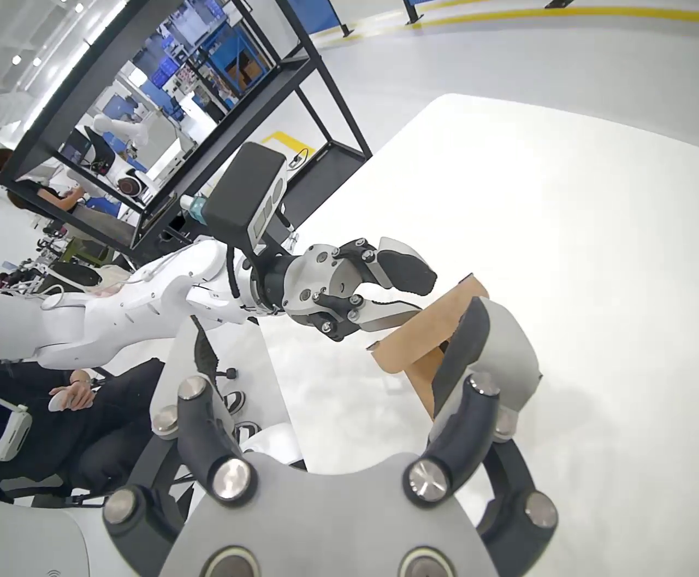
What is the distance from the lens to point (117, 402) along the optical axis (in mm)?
814

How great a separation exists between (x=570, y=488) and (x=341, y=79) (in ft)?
9.766

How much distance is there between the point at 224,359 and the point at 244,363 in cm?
14.8

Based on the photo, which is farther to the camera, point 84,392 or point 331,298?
point 84,392

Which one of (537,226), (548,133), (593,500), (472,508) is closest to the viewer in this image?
(593,500)

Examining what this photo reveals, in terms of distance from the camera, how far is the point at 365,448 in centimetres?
30.1

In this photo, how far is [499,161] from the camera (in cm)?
38.2

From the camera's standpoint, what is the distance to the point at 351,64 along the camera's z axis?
2.381 meters

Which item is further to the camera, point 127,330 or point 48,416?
point 48,416

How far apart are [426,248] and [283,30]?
12.609ft

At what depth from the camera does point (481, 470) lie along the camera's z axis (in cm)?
23.6

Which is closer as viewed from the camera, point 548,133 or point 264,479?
point 264,479

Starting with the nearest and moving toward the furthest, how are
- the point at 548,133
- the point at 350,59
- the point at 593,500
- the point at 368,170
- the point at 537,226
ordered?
the point at 593,500
the point at 537,226
the point at 548,133
the point at 368,170
the point at 350,59

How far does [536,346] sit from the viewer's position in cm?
25.6

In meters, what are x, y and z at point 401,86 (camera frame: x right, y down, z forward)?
(0.458, -1.407, 1.758)

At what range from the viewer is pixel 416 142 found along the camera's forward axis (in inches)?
19.82

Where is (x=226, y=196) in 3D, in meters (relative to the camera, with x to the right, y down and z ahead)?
(-0.069, -0.057, 0.165)

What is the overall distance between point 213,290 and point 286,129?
99.94 inches

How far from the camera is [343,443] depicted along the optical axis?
31.7 cm

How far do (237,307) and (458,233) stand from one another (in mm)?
306

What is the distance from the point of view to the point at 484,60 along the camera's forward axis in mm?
1454

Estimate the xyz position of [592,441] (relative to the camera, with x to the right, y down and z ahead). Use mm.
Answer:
(216, 128, 202)

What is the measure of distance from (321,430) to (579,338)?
304 mm
